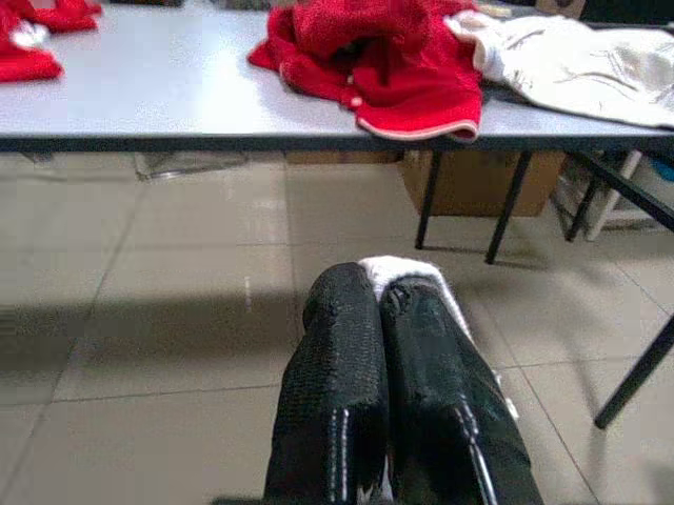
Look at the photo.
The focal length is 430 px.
Looking through the camera, pixel (646, 355) is about 31 inches away.
The estimated depth of pixel (429, 38) from the camera is 17 inches.
From the camera's viewpoint, the farther of pixel (78, 72) and pixel (223, 138) is pixel (78, 72).
Seen from the camera, pixel (574, 27) lies at a depth of 22 inches.
